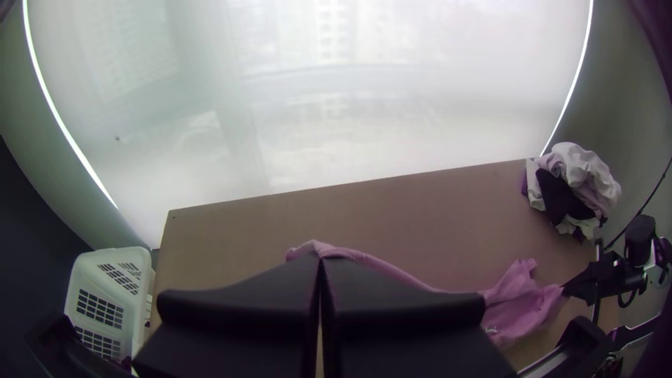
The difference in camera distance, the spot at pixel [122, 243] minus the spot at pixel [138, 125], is fifteen inches.
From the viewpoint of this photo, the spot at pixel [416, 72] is twenty-one inches away.
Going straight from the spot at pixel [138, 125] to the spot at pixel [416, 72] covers twenty-nine inches.
